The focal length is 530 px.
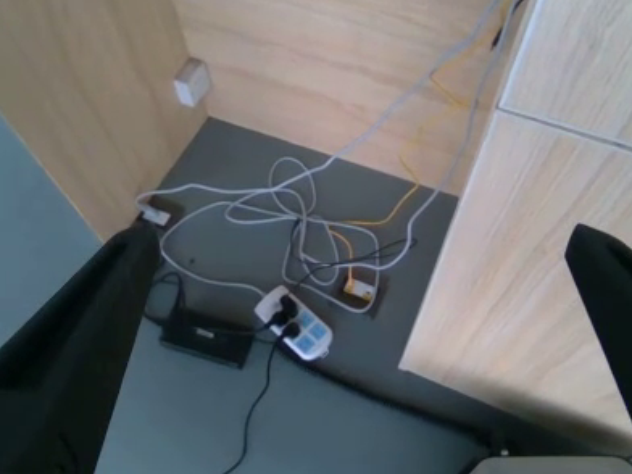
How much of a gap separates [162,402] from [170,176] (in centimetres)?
51.5

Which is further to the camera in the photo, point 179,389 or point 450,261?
point 179,389

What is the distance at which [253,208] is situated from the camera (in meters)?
1.213

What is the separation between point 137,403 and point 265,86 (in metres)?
0.702

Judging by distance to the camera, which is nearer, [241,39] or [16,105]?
[16,105]

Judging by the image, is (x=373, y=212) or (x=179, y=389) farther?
(x=373, y=212)

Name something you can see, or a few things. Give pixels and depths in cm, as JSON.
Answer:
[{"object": "power strip", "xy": [303, 321], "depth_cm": 107.3}]

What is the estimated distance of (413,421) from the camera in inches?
39.32

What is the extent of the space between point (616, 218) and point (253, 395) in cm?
75.2

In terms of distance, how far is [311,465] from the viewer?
3.176 feet

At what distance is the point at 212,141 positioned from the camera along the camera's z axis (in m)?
1.307

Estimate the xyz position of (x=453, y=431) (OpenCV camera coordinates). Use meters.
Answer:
(0.259, 0.363, 0.988)

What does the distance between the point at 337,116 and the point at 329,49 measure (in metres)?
0.165

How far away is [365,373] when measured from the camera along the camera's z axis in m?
1.045

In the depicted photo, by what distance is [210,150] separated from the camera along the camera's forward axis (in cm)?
129.4

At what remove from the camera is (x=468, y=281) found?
0.656 meters

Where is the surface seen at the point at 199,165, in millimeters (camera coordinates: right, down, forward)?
(-270, -166, 1274)

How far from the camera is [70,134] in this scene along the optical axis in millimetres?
981
